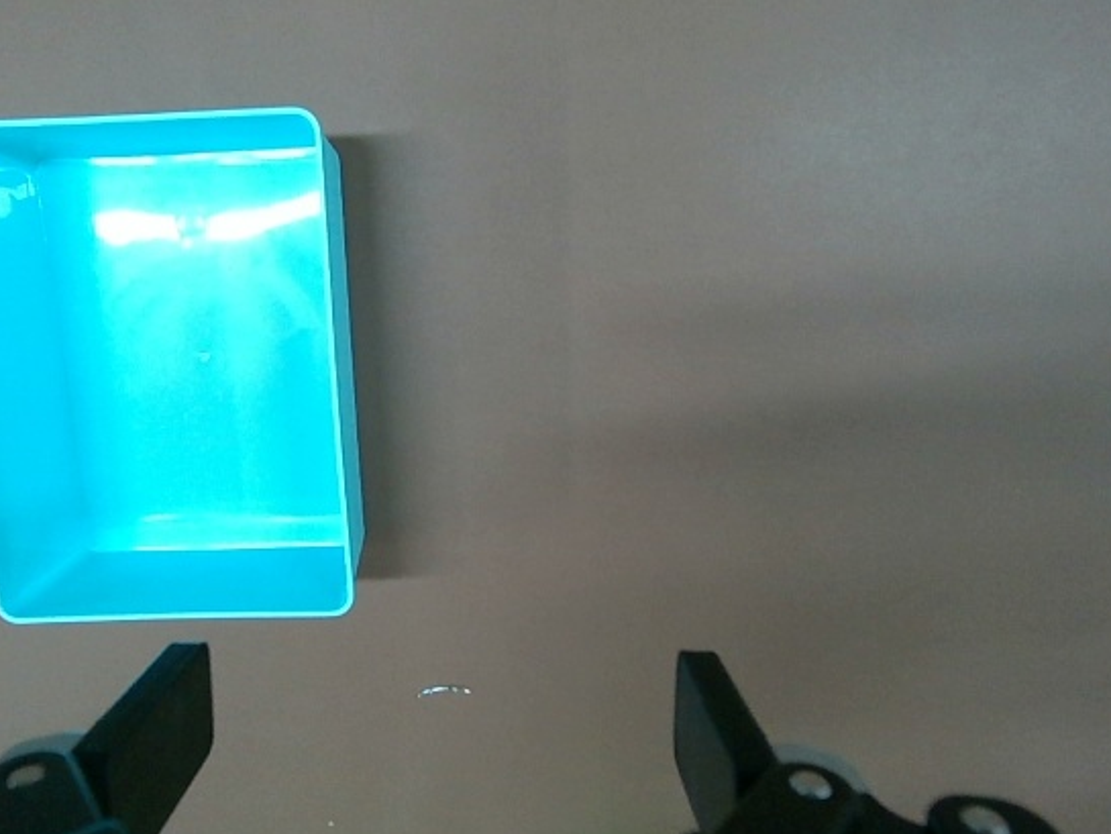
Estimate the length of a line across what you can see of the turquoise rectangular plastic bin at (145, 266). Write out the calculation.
Physical size ≈ 32.2 cm
Edge pixels: (128, 117), (160, 615)
Size in pixels = √((160 − 128)² + (615 − 117)²) = 499 px
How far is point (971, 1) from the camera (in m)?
0.544
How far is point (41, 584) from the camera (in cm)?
56.1
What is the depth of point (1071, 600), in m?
0.626
